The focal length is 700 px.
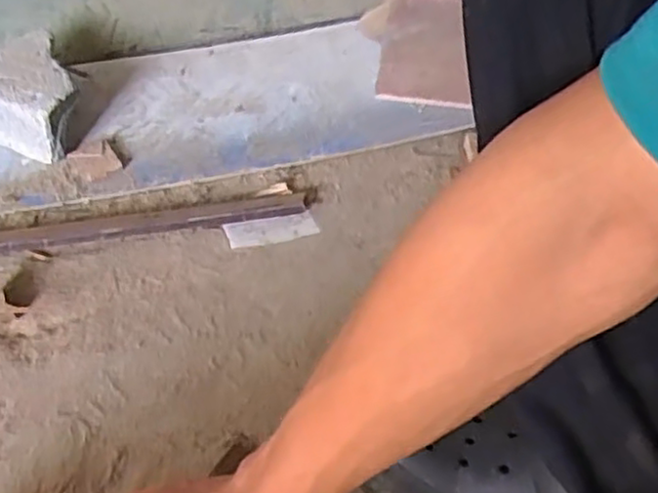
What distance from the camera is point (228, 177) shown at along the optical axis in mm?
736

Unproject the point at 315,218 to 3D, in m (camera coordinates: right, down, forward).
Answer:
(-0.014, -0.029, 0.712)

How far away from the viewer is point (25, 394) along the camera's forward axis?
1.856 ft

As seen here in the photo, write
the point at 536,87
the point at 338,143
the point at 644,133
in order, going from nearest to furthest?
1. the point at 644,133
2. the point at 536,87
3. the point at 338,143

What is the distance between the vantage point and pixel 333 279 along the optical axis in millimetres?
671

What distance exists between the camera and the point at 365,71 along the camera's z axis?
859 millimetres

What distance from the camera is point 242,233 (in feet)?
2.26

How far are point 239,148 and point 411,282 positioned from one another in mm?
502

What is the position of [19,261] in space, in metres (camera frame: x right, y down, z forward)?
(-0.295, 0.014, 0.646)

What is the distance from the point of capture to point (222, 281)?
0.65m

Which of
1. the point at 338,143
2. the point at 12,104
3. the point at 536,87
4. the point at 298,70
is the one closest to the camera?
the point at 536,87

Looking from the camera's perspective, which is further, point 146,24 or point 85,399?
point 146,24

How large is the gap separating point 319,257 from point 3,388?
0.31 m

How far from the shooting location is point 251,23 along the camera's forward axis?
874mm

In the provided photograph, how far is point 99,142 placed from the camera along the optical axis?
0.73 m

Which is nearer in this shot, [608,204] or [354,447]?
[608,204]

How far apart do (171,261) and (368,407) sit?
0.40m

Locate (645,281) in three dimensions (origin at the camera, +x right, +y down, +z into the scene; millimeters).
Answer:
(111, 12, 259)

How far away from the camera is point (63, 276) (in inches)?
25.33

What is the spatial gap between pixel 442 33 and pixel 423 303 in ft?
2.00

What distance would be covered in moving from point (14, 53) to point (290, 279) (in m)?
0.39

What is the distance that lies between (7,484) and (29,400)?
2.71 inches

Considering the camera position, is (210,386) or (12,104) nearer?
(210,386)
